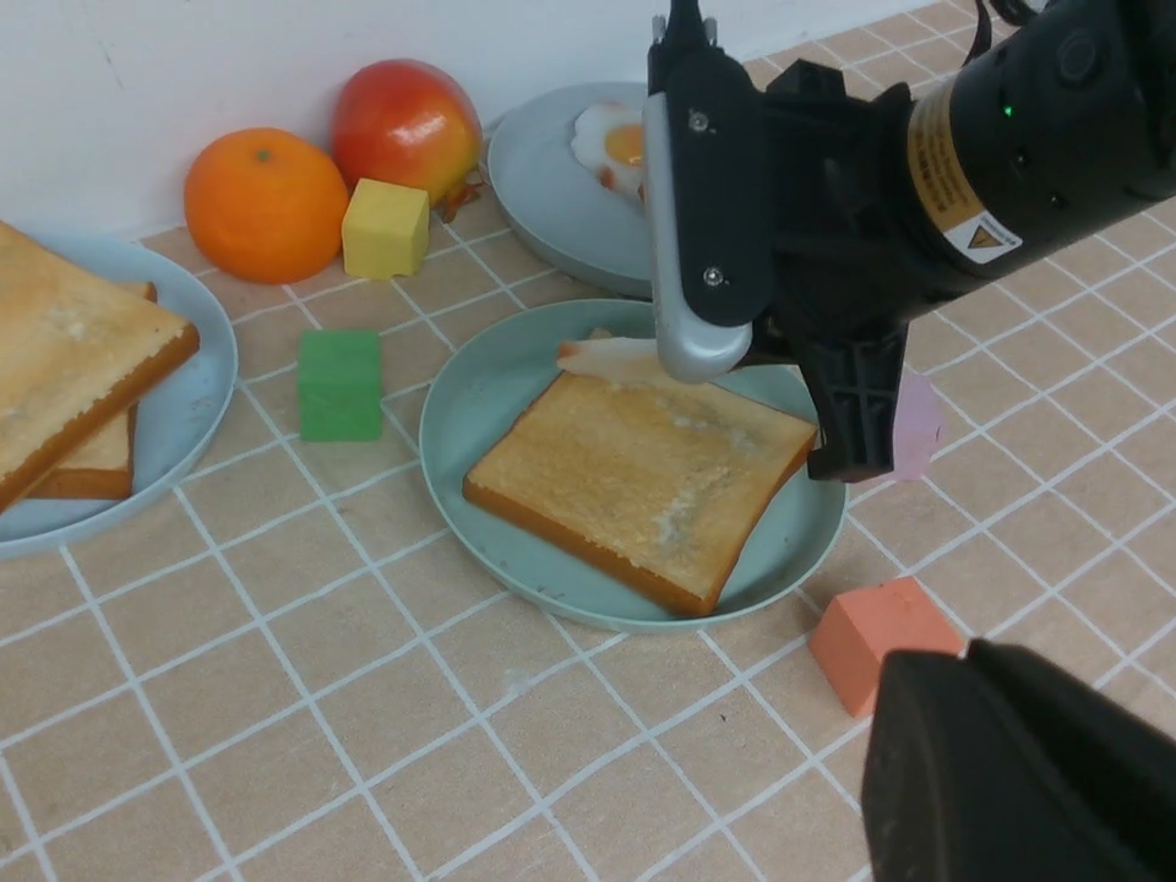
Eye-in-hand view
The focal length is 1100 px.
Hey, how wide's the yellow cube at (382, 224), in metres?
0.042

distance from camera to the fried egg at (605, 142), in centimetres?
65.1

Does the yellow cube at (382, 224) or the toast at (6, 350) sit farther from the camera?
yellow cube

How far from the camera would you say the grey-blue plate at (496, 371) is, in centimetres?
51.9

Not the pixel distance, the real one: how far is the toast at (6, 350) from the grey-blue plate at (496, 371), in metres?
0.209

